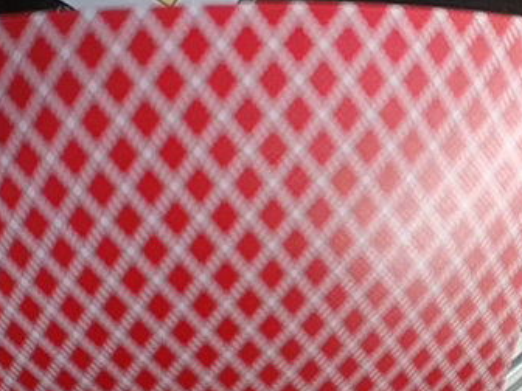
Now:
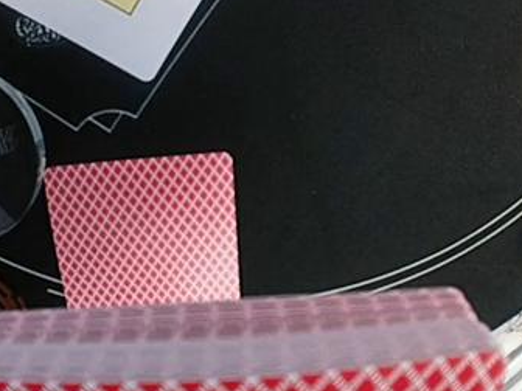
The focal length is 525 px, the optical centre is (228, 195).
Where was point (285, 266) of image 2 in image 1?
hidden
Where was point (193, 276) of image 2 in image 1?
hidden
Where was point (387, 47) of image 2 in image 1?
hidden
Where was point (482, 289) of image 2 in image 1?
hidden
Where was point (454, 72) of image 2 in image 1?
hidden
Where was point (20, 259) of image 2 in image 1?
hidden
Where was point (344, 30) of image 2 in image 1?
hidden
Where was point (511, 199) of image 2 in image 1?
out of view
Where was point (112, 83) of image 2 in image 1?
hidden
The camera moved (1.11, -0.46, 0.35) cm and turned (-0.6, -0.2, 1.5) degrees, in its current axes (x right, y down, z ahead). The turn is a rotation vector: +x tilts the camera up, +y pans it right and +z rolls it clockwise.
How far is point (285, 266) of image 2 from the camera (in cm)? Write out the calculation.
In image 1: hidden, so can't triangulate
Estimated depth ≈ 18.7 cm
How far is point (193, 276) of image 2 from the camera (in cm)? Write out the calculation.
In image 1: hidden, so can't triangulate
Estimated depth ≈ 18.4 cm
